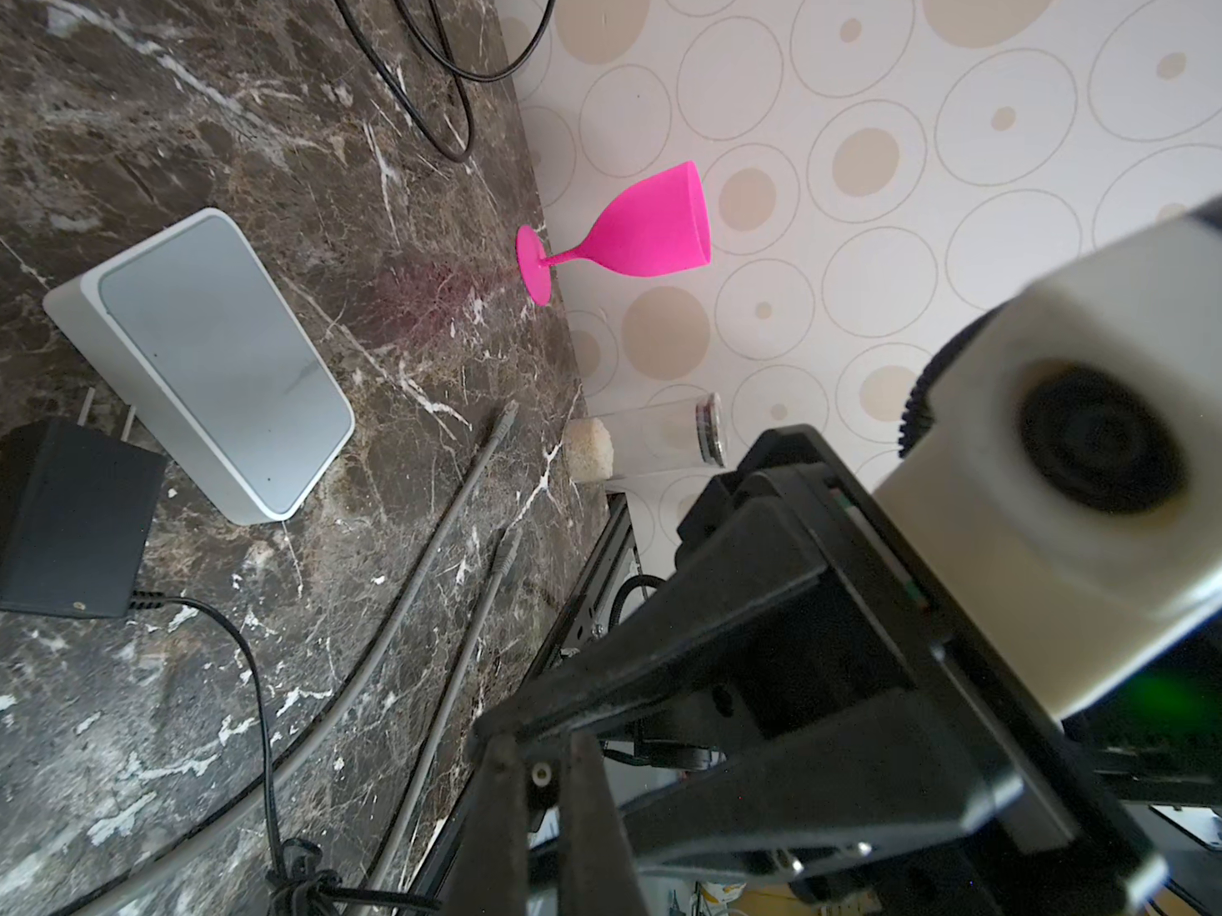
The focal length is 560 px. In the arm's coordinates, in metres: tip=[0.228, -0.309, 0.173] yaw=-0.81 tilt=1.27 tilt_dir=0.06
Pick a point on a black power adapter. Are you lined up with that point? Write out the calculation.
Black power adapter: at (52, 555)
Spot straight below the gripper: (5, 731)
Error right in the picture ≈ -0.012 m (measured in the arm's xy plane; from this camera angle, the point appears right of the landing spot)
Error up in the picture ≈ 0.043 m
Picture right, in the arm's axes = (cos(yaw), sin(yaw)) = (cos(-0.81), sin(-0.81)) = (0.689, -0.724)
Picture up, in the arm's axes = (-sin(yaw), cos(yaw)) = (0.724, 0.689)
Move = error right · picture right + error up · picture up = -0.012 · (0.689, -0.724) + 0.043 · (0.724, 0.689) = (0.023, 0.038) m
Goal = tip + move = (0.228, -0.309) + (0.023, 0.038) = (0.251, -0.271) m
Distance to move = √(0.023² + 0.038²) = 0.044 m
Lined up (within 0.02 m)? 0.044 ≥ 0.02, so no
